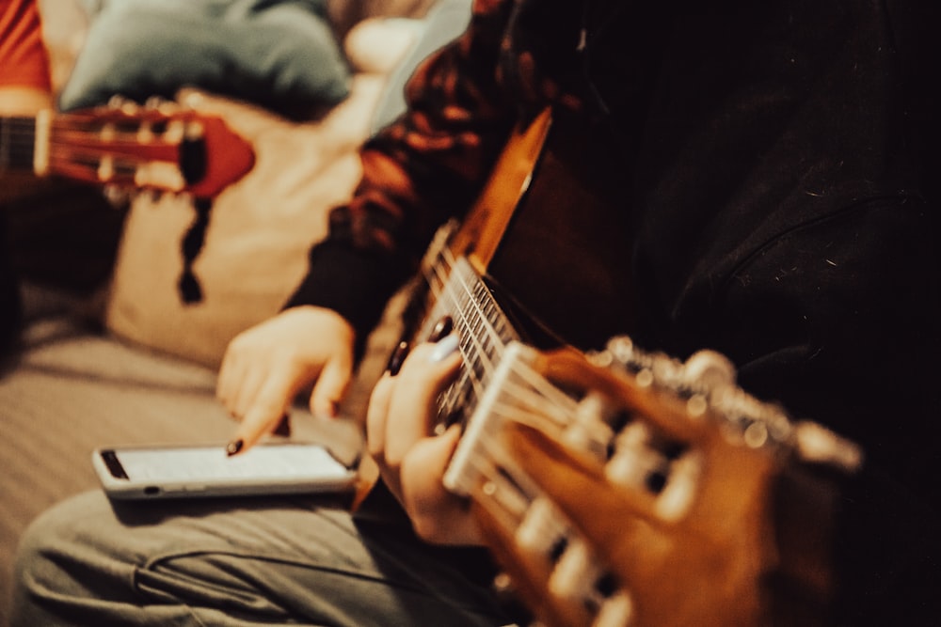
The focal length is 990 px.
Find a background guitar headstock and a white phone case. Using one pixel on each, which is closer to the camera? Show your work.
Background guitar headstock: at (142, 148), depth ≈ 77.3 cm
White phone case: at (219, 471), depth ≈ 60.6 cm
Comparison: 60.6 < 77.3
Closer to the camera: white phone case
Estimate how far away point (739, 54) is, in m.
0.49
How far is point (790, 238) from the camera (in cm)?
45.0
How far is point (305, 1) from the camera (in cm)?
96.7
